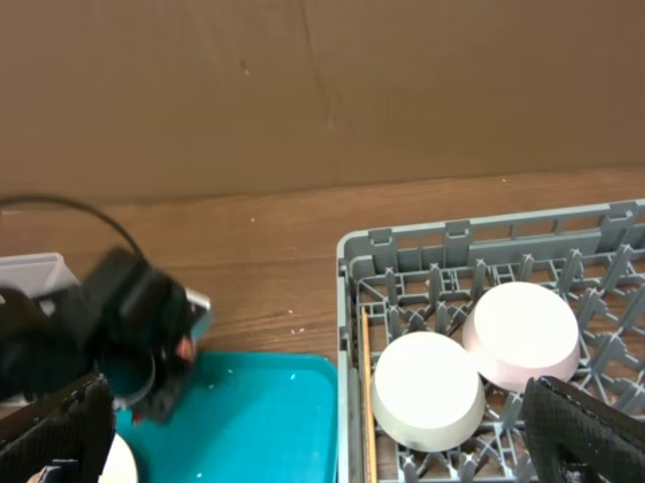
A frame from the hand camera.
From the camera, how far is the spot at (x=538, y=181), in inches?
Depth: 27.3 in.

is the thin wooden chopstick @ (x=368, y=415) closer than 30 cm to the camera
No

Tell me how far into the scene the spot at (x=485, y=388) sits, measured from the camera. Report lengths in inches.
18.4 in.

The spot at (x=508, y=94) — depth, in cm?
It's roughly 61.1 cm from the lens.

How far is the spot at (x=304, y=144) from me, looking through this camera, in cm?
Maybe 71.4 cm.

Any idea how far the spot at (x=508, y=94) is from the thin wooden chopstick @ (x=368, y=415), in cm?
Estimated: 46.9 cm.

